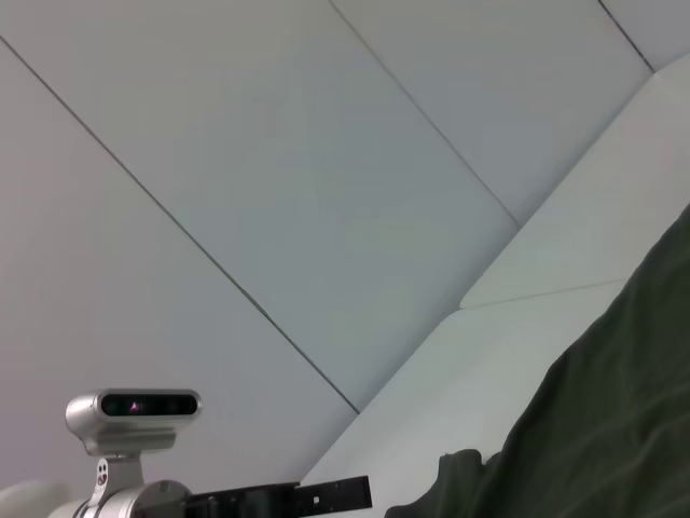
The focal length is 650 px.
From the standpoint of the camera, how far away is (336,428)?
0.891m

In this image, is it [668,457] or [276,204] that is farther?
[276,204]

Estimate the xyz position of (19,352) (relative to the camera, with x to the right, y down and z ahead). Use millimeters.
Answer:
(-391, 106, 780)

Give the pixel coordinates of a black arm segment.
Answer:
(281, 500)

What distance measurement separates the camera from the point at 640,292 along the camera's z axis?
1.880 ft

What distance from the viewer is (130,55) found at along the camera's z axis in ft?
2.841

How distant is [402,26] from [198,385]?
2.019ft

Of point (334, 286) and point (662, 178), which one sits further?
point (334, 286)

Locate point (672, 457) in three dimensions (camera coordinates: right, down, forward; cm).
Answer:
(19.4, 11.7, 39.8)

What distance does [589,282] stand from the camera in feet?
2.261

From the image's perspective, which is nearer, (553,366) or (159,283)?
(553,366)

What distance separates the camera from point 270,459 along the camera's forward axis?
33.86 inches

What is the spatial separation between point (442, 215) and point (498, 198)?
106mm

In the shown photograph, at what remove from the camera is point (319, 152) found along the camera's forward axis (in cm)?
94.4

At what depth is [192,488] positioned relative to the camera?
82.6 cm

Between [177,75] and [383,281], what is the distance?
0.401 meters

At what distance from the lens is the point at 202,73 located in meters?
0.897

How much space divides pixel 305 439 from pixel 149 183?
0.396 metres
